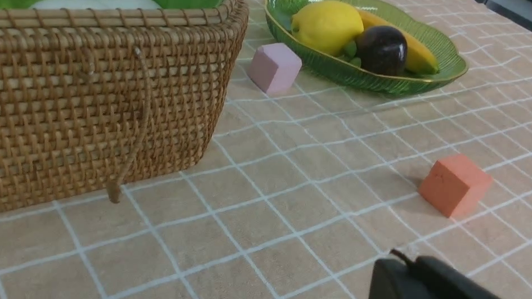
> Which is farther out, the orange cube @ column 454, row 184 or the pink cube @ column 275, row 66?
The farther one is the pink cube.
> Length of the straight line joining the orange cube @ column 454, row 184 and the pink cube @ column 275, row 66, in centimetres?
I'd say 19.2 centimetres.
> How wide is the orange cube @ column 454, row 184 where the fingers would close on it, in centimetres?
The orange cube @ column 454, row 184: about 4.7 centimetres.
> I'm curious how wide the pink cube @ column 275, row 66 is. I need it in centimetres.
roughly 4.8 centimetres
